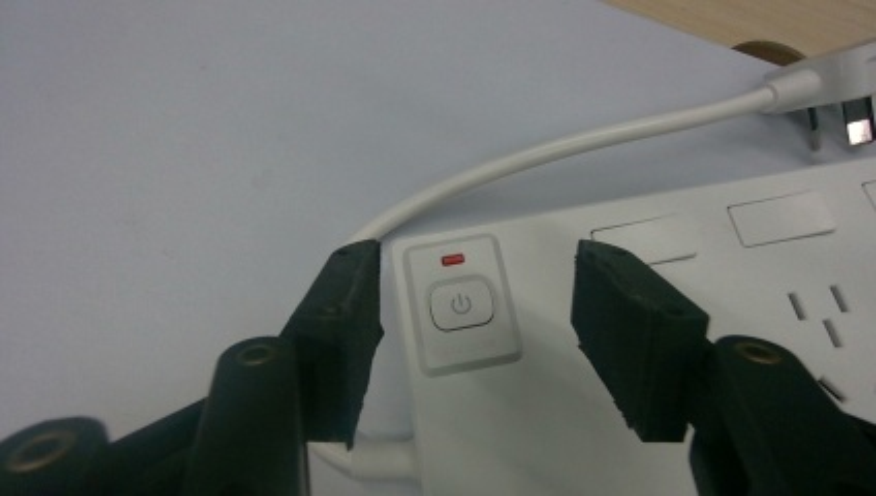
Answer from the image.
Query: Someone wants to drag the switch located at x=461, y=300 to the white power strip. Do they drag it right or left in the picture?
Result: right
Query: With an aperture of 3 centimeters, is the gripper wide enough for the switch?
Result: yes
